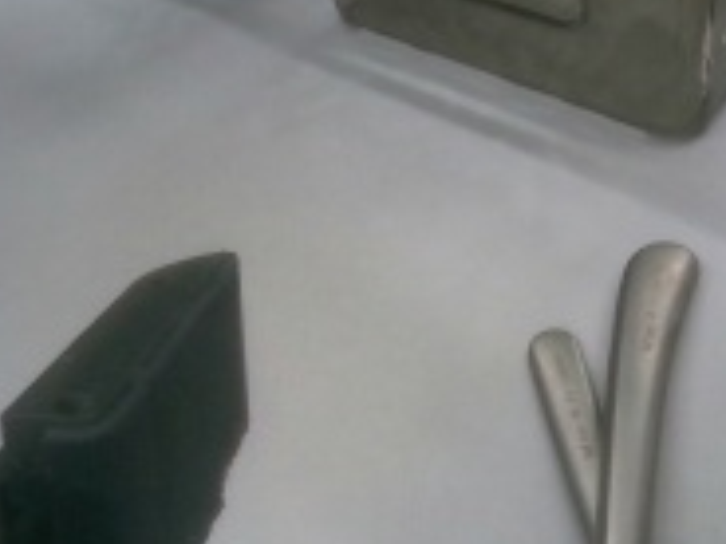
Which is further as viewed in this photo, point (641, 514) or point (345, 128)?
point (345, 128)

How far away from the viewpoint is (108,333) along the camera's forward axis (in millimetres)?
82

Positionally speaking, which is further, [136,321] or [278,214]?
[278,214]

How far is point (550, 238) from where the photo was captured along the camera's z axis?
0.777 ft

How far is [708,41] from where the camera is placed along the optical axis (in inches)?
8.78

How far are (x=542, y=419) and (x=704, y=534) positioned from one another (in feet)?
0.144

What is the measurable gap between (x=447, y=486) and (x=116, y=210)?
14.9 cm

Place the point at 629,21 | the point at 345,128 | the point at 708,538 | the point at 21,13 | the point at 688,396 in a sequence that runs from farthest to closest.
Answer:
the point at 21,13 → the point at 345,128 → the point at 629,21 → the point at 688,396 → the point at 708,538

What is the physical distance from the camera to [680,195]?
23.6 centimetres

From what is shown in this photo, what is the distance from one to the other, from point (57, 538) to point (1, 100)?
1.016 ft

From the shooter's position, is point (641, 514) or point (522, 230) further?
point (522, 230)

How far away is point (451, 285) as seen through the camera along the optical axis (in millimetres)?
234

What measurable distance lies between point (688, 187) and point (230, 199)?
14.0 centimetres

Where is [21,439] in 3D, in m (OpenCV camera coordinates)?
(-0.026, 0.013, 0.068)

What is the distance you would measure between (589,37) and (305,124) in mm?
101

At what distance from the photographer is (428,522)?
0.192 metres

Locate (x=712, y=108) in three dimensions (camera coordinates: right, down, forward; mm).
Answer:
(104, -49, 246)

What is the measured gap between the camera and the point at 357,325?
0.763ft

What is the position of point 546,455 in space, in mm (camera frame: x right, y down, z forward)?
(43, 42, 196)

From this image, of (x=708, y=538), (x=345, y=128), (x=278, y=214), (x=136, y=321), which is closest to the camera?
(x=136, y=321)

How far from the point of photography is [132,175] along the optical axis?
0.970 feet

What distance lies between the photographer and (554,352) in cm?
20.9

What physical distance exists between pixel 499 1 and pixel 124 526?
23.1 centimetres
